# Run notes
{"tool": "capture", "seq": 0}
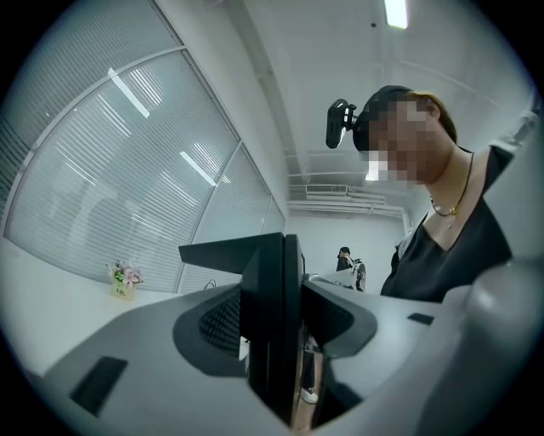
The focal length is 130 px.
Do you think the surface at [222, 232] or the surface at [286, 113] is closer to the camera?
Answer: the surface at [222, 232]
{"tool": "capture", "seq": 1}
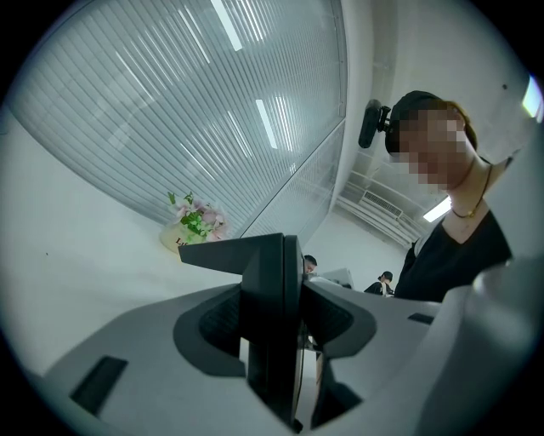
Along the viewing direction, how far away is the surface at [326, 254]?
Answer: 2.62 metres
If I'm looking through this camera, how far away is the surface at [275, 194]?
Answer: 0.80 metres
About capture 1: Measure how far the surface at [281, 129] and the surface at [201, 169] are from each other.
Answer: 0.44 metres
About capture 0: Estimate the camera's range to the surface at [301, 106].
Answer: 1.56 metres
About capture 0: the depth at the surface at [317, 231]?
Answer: 2.98 metres
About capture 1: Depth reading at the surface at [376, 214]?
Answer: 2.28 metres
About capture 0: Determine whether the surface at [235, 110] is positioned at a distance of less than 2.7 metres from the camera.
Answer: yes
